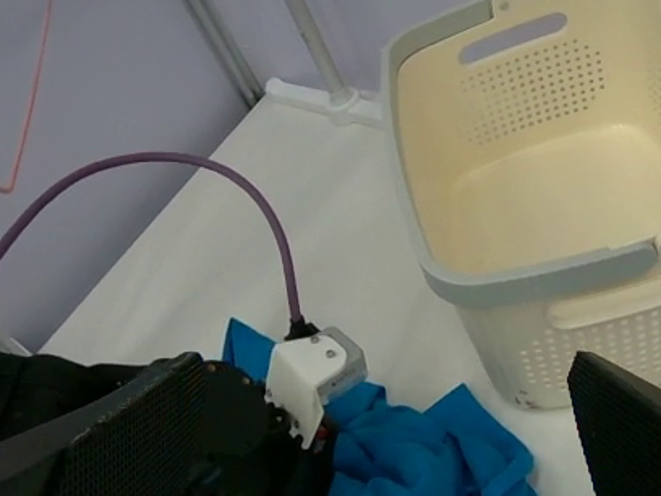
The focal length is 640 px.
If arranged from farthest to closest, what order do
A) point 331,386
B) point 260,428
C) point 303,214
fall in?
point 303,214 > point 331,386 > point 260,428

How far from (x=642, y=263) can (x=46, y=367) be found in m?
0.348

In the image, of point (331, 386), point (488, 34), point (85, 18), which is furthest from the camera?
point (85, 18)

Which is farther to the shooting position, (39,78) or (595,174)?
(39,78)

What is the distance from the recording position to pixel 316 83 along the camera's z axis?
40.85 inches

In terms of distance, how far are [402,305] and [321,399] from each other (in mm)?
265

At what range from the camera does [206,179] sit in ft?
3.278

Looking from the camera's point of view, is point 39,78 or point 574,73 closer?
point 574,73

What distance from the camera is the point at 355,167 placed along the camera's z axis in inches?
33.99

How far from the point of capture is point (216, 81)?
1.081m

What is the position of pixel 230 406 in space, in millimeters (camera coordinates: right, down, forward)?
(-53, 86, 345)

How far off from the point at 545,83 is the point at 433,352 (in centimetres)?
32.1

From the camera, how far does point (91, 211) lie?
0.945 metres

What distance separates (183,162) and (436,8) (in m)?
0.445

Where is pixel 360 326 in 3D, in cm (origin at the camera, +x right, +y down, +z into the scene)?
(3.2, 8.3, 66.1)

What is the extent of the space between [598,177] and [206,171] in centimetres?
59.6

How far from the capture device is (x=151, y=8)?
974 mm

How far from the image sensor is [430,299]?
65.0 centimetres

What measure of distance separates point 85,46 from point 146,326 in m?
0.396

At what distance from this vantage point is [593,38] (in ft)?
2.112

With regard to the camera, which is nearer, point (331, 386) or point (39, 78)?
point (331, 386)

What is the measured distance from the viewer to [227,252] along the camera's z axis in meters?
0.845

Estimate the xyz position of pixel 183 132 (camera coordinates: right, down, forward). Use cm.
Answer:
(-23.0, -18.2, 104.6)
